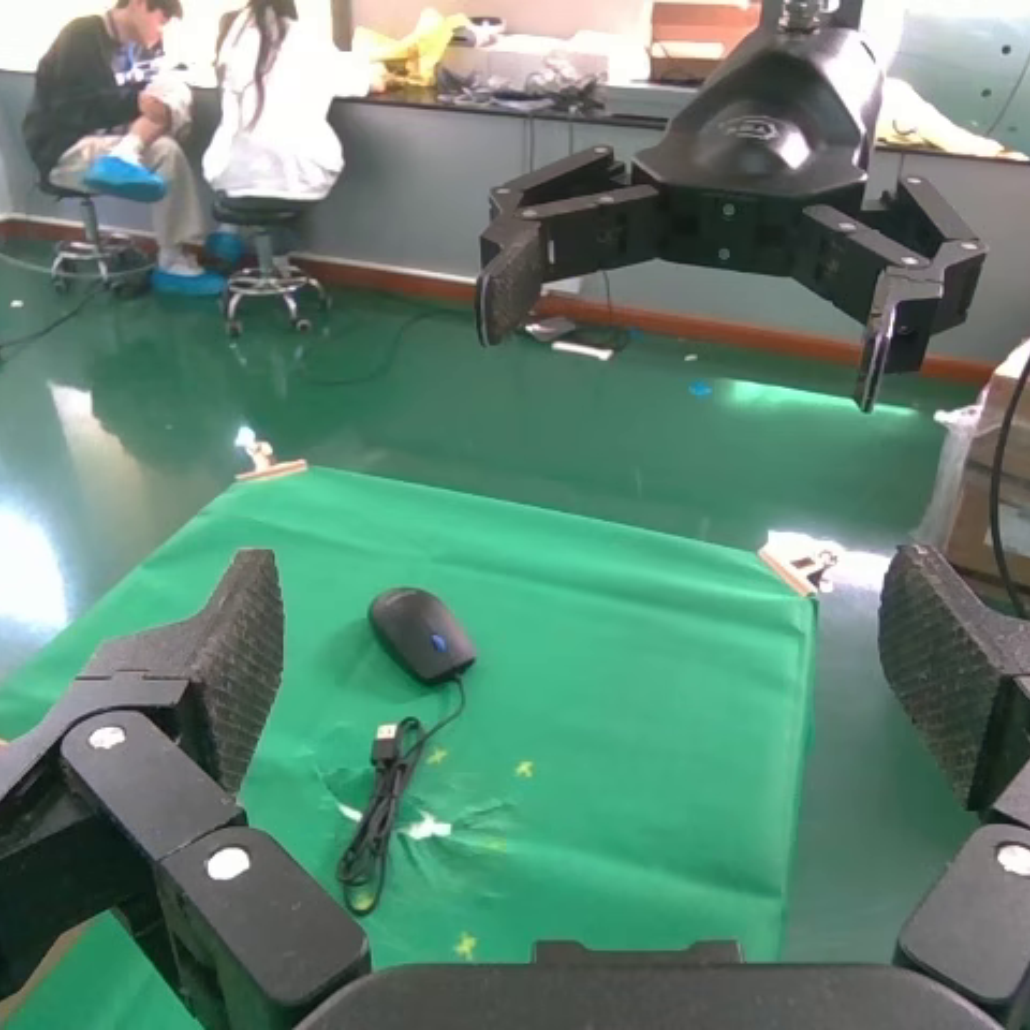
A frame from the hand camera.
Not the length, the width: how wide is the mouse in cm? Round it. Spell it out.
Six centimetres.
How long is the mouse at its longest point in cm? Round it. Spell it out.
Nine centimetres.
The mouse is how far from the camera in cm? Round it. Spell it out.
Seventy-three centimetres.
